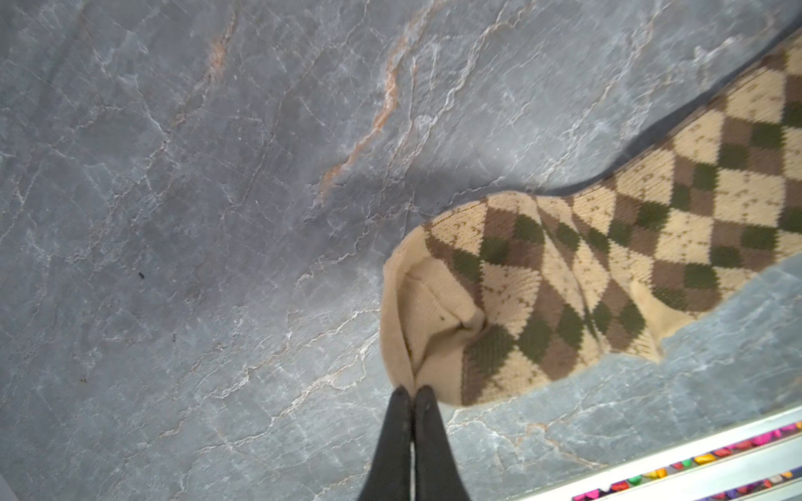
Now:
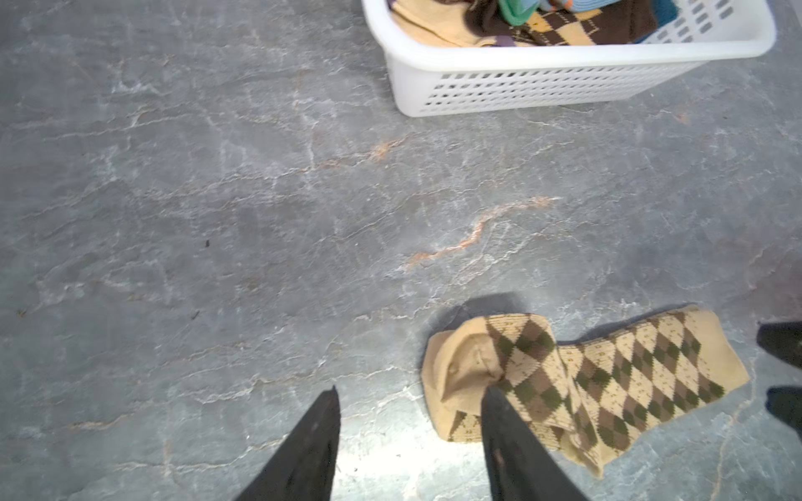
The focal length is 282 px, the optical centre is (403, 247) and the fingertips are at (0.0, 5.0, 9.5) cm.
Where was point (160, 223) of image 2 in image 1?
[102, 277]
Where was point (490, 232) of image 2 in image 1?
[411, 78]
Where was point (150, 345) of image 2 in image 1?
[162, 371]
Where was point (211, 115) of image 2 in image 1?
[56, 146]
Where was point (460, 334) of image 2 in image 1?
[396, 274]
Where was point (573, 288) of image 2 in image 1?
[584, 86]
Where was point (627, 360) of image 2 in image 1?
[705, 164]
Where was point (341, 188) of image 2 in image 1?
[206, 143]
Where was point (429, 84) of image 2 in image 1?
out of view
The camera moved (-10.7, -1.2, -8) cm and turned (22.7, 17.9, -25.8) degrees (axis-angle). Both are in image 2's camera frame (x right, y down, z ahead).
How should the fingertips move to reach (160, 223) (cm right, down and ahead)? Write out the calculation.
In image 1: (102, 277)
Lens distortion: small
With the camera's turn undone = (102, 277) rotated by (-22.7, -17.9, 25.8) degrees = (-206, 191)
Shift in x = -206 - 160 = -366 px
Pixels from centre = -206 - 403 = -609 px
Depth = (focal length * move right - pixels from centre * move ahead) / shift = (282 * (-10.7) - (-609) * (-8)) / (-366) = (-3017.4 - 4872) / (-366) = -7889.4 / (-366) = 21.6 cm
Right of the camera: about -18.7 cm
Down from the camera: about -1.7 cm
Offset = (right, down, depth) - fingertips = (-18.7, -1.7, 21.6) - (0.0, 5.0, 9.5) = (-18.7, -6.7, 12.1) cm
If I closed now, would that point be between the fingertips? no
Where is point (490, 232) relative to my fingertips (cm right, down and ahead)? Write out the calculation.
In image 1: (411, 78)
Lens distortion: small
With the camera's turn undone = (411, 78) rotated by (-22.7, -17.9, 25.8) degrees = (369, 202)
Shift in x = 369 - 490 = -121 px
Pixels from centre = 369 - 403 = -34 px
Depth = (focal length * move right - pixels from centre * move ahead) / shift = (282 * (-10.7) - (-34) * (-8)) / (-121) = (-3017.4 - 272) / (-121) = -3289.4 / (-121) = 27.2 cm
Right of the camera = (x - centre x) * depth / focal length = (490 - 403) * 27.2 / 282 = 8.4 cm
Down from the camera = (y - centre y) * depth / focal length = (232 - 247) * 27.2 / 282 = -1.4 cm
Offset = (right, down, depth) - fingertips = (8.4, -1.4, 27.2) - (0.0, 5.0, 9.5) = (8.4, -6.4, 17.7) cm
If I closed now, would that point be between the fingertips? no
